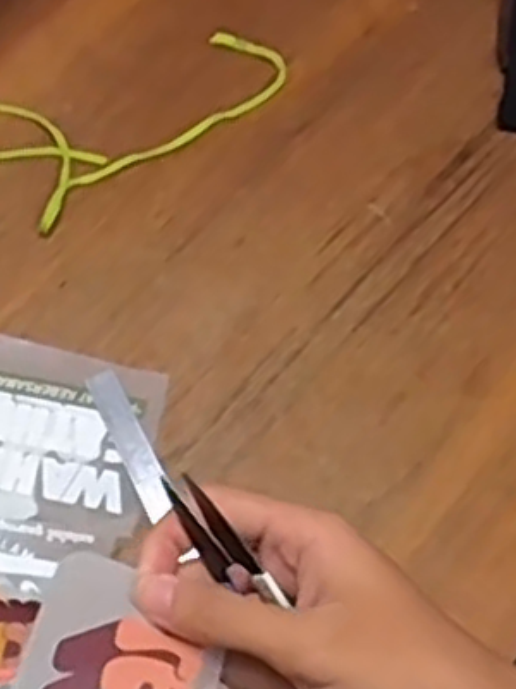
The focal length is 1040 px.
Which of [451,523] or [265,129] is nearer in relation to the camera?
[451,523]

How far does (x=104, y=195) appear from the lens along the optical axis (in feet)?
2.99

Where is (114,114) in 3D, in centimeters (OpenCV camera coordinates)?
(-13.2, -20.6, 97.9)

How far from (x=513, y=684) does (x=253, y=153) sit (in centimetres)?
67.7

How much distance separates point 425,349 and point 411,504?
0.14 meters

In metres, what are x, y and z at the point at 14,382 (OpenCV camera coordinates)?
(-0.194, 0.029, 0.822)

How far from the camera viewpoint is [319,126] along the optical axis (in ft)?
3.20

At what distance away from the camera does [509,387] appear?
88.5 centimetres

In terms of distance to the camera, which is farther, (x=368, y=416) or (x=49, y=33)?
(x=49, y=33)

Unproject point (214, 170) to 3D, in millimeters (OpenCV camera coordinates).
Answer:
(-40, -147, 934)

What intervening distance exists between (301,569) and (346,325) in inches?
21.42

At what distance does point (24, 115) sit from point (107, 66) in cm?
10.0

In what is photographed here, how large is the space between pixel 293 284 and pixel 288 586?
559 mm

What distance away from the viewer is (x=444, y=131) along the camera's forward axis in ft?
3.26

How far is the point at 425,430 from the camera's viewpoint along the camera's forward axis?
0.84 m

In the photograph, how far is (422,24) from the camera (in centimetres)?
104.2

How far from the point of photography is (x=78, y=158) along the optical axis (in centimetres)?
92.7

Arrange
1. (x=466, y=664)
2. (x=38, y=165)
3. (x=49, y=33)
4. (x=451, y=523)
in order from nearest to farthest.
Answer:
(x=466, y=664) < (x=451, y=523) < (x=38, y=165) < (x=49, y=33)

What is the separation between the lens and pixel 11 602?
68.0cm

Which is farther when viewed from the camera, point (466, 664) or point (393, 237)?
point (393, 237)

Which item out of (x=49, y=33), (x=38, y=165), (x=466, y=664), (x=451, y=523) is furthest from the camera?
(x=49, y=33)

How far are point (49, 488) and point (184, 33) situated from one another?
1.544 feet

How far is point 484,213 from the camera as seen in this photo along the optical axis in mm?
956
